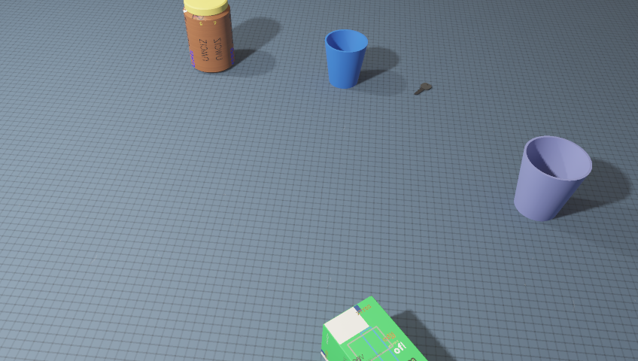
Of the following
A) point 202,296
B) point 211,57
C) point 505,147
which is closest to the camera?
point 202,296

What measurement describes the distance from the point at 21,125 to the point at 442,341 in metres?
0.73

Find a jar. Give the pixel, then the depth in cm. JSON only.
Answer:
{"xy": [209, 34], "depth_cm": 95.9}

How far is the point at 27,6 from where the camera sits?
1.17 m

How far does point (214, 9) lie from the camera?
3.060ft

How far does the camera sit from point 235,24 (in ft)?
3.76

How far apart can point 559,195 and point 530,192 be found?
1.44 inches

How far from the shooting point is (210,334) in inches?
25.52

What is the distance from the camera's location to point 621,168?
875 millimetres

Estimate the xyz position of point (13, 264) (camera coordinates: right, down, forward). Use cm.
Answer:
(-39.2, 10.8, 70.9)

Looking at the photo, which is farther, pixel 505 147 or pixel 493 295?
pixel 505 147

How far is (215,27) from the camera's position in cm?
95.3

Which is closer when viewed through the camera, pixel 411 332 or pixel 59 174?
pixel 411 332

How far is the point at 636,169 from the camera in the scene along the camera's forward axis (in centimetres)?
87.3

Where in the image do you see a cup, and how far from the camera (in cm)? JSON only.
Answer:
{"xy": [344, 61], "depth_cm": 94.9}

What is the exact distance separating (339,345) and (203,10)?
2.032 feet

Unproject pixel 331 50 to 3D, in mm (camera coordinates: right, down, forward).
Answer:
(21, -223, 943)

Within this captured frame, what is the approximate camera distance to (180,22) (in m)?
1.15

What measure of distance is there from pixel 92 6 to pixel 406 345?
998 mm
